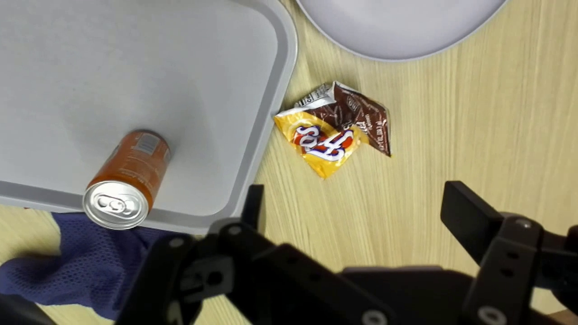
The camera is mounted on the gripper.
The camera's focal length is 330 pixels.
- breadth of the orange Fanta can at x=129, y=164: 0.057 m
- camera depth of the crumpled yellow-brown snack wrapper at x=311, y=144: 0.367 m
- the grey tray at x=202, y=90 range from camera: 0.357 m
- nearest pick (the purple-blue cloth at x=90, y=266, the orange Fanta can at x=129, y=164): the orange Fanta can
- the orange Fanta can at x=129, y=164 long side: 0.111 m
